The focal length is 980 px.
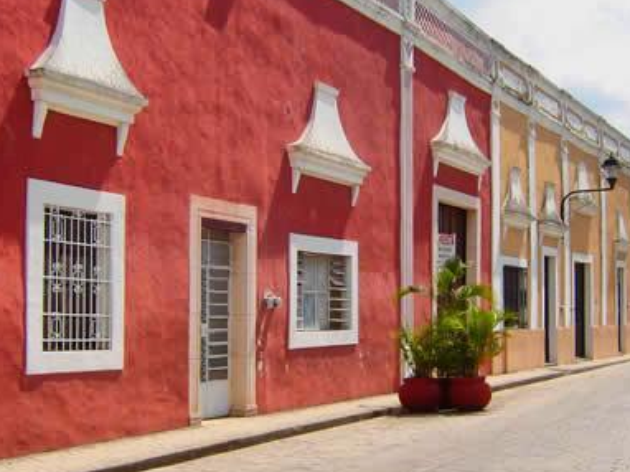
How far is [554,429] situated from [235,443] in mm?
3836

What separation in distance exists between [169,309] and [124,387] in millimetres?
1105

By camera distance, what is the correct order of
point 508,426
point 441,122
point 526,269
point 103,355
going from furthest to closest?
point 526,269 > point 441,122 > point 508,426 > point 103,355

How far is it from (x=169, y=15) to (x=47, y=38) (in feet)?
6.36

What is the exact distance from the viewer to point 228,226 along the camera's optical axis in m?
12.1

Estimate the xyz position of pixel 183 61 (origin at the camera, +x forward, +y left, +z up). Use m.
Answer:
(11.33, 1.50, 1.99)

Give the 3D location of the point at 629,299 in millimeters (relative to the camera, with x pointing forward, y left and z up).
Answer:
(33287, -10756, -2172)

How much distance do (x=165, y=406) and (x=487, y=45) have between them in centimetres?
1289

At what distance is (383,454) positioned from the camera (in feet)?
32.0

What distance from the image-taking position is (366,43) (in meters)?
15.6

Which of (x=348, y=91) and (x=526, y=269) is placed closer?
(x=348, y=91)

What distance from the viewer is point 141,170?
10.6 meters

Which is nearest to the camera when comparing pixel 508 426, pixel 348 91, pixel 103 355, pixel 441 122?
pixel 103 355

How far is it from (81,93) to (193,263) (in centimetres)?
257

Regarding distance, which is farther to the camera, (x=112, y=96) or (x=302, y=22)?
(x=302, y=22)

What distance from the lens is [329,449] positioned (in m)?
10.3

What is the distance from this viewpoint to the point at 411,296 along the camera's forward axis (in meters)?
16.8

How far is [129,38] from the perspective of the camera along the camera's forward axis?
1054 centimetres

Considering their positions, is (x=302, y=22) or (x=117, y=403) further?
(x=302, y=22)

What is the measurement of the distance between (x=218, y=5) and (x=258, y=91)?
1252mm

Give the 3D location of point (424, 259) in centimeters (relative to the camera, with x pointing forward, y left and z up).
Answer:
(1735, -195, -42)

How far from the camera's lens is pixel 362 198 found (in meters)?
15.3

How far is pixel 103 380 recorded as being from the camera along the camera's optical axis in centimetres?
994
